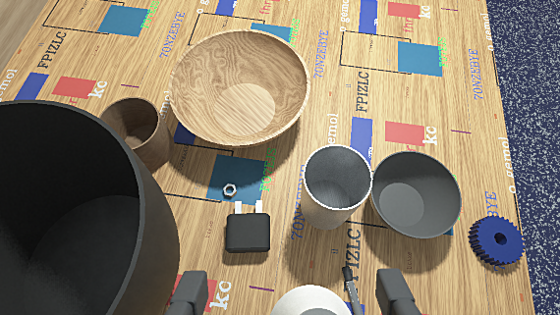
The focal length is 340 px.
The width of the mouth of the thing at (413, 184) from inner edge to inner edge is 86mm.
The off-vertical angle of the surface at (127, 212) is 90°.
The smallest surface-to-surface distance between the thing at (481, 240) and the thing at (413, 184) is 36mm.
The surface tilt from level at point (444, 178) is 78°.
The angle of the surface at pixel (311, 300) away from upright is 25°.
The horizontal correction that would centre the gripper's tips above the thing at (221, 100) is 218mm.
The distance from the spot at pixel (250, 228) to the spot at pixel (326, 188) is 94mm.
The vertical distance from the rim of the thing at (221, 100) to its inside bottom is 55mm.
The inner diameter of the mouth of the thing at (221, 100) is 147mm.
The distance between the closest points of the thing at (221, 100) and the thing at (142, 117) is 14mm.
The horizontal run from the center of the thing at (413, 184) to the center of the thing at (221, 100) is 214mm.
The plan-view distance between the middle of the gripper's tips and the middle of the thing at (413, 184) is 158mm.
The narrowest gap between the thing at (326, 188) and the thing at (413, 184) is 11mm.
